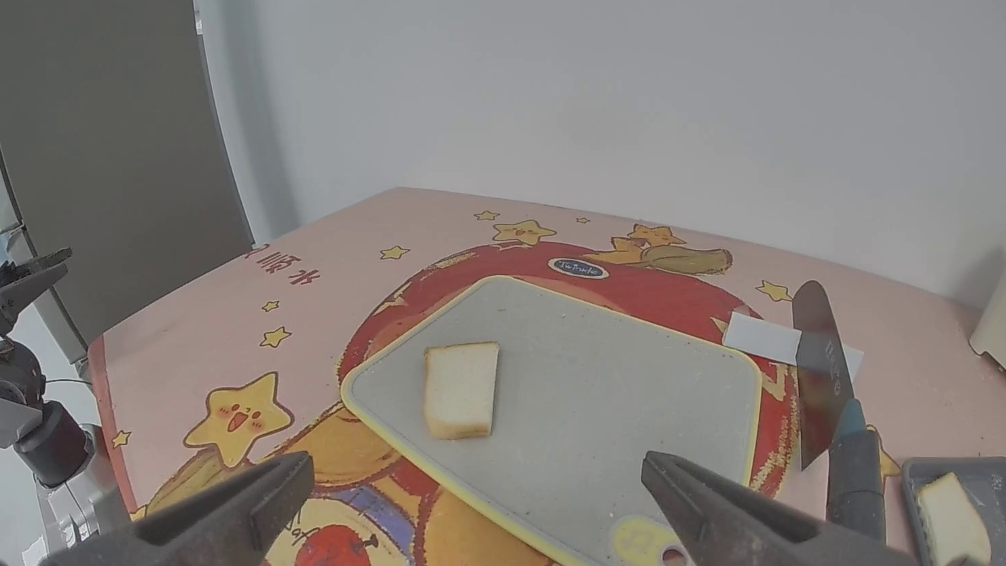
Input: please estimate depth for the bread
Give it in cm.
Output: About 22.2 centimetres
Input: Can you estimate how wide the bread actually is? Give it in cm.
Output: About 4.5 centimetres
